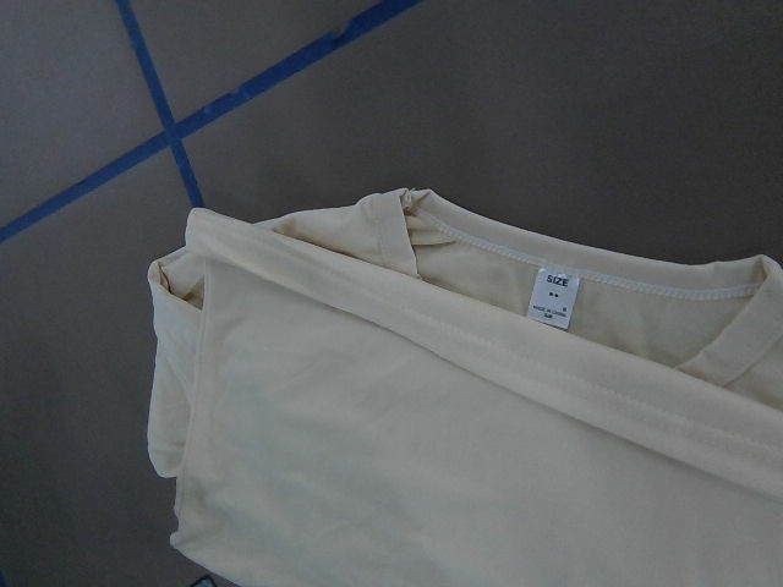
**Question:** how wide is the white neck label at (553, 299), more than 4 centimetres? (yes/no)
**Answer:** No.

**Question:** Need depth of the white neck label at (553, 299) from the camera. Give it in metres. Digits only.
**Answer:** 0.276

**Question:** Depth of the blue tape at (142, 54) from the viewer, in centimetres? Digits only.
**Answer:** 34.6

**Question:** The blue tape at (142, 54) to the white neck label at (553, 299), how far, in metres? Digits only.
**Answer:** 0.284

